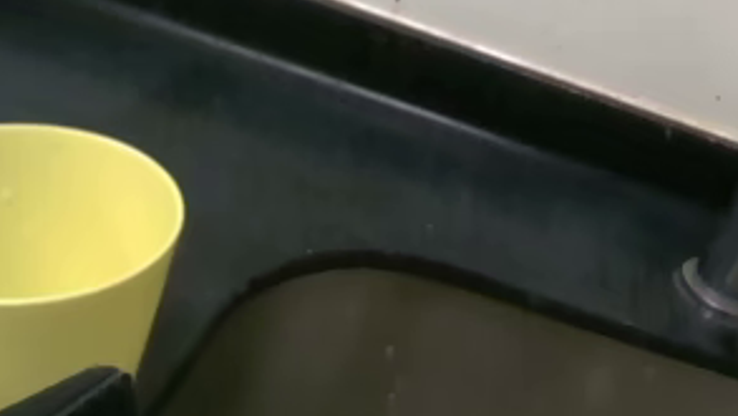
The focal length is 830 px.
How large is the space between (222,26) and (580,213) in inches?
9.74

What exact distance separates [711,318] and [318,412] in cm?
19.8

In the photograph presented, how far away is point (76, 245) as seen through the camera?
0.28 meters

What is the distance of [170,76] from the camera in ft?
1.61

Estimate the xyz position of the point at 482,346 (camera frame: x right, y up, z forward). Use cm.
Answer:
(5.4, -6.4, 38.7)

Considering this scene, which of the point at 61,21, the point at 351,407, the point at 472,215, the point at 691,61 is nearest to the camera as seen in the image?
the point at 351,407

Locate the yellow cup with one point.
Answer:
(1, 288)

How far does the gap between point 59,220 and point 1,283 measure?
0.082ft

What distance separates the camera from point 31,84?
17.81 inches

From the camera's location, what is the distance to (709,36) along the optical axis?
458mm

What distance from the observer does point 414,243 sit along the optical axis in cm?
40.4

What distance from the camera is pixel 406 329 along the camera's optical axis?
15.25 inches

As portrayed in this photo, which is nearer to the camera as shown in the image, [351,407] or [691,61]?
[351,407]

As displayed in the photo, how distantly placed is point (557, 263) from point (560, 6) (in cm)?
16.1

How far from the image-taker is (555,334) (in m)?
0.39

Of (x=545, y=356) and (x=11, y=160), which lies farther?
(x=545, y=356)

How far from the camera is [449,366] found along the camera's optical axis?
384 millimetres

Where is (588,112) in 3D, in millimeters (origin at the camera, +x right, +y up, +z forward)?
(134, 58, 490)
